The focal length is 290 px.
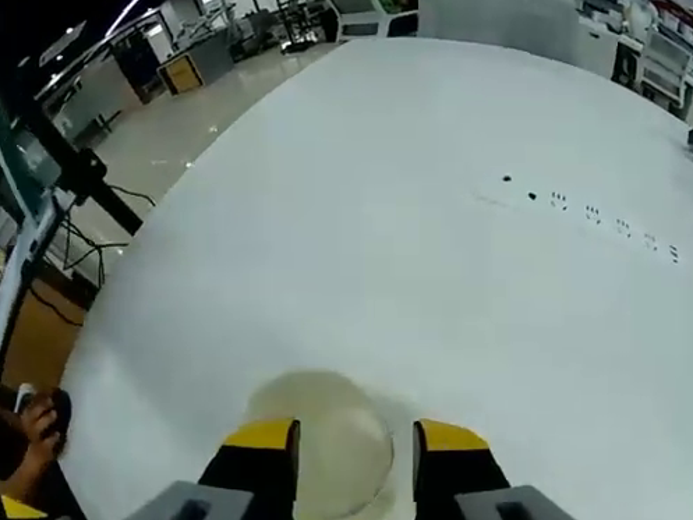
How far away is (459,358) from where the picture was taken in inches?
7.42

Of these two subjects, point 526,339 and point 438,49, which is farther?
point 438,49

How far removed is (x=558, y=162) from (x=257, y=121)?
1.570 feet

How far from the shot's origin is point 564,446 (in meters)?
0.130

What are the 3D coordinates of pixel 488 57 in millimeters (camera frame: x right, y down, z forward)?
(314, -466, 492)

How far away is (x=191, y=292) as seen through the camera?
28.2cm

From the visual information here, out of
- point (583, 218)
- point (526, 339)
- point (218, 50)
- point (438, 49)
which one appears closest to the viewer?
point (526, 339)

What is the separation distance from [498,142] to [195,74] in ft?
14.598

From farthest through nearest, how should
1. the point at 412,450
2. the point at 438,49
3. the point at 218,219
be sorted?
the point at 438,49 > the point at 218,219 > the point at 412,450

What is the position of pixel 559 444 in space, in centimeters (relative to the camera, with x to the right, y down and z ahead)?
(14.7, 12.4, 13.2)

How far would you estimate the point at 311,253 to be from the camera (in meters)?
0.272

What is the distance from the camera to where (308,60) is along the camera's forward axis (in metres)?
2.849

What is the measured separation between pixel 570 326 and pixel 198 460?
0.322 meters

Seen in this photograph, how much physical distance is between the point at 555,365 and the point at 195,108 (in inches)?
155.45

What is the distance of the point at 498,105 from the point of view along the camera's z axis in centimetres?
36.2

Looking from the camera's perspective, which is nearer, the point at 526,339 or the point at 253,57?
the point at 526,339

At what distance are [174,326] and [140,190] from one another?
2.581 m

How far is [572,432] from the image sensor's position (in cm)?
13.3

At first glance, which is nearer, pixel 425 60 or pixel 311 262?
pixel 311 262

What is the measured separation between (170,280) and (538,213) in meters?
0.403

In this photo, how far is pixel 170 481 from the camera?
6.69 inches

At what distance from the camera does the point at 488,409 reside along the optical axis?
0.163 metres

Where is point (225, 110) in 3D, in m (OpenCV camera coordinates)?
(-1.221, -1.521, 2.515)
